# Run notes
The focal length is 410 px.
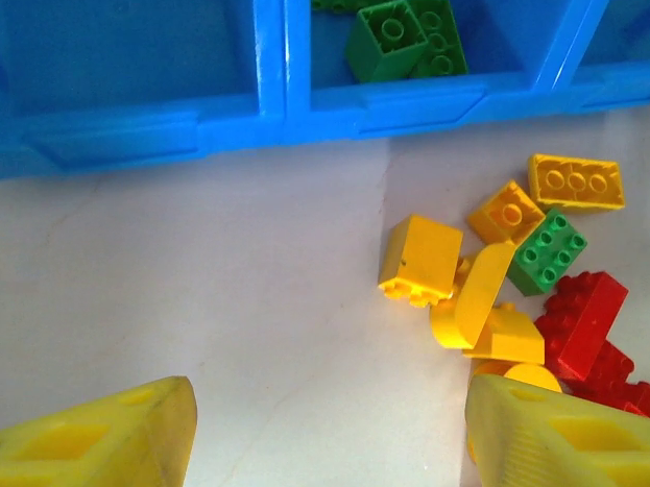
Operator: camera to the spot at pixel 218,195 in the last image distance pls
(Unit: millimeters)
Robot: ~238 millimeters
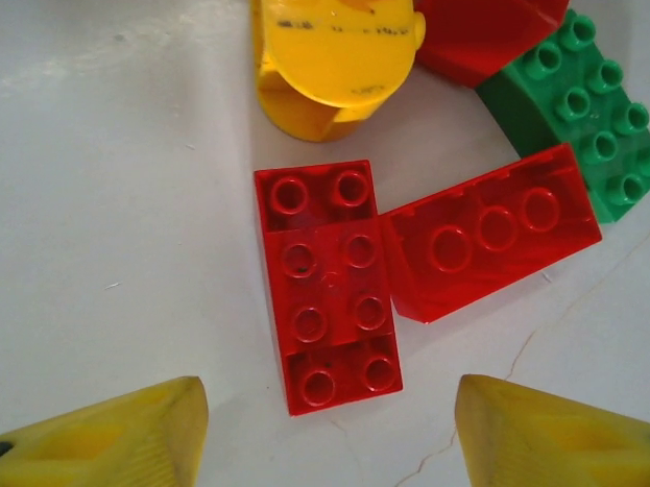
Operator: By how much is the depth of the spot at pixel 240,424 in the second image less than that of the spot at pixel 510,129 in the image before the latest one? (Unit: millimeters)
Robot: 170 millimeters
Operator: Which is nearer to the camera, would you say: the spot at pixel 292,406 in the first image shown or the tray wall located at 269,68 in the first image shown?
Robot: the tray wall located at 269,68 in the first image shown
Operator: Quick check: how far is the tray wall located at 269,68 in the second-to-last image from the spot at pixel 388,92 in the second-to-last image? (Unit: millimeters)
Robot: ~65 millimeters
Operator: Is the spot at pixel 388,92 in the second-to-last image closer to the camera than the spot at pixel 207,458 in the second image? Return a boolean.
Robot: false
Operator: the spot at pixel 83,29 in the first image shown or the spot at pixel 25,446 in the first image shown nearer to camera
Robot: the spot at pixel 25,446 in the first image shown
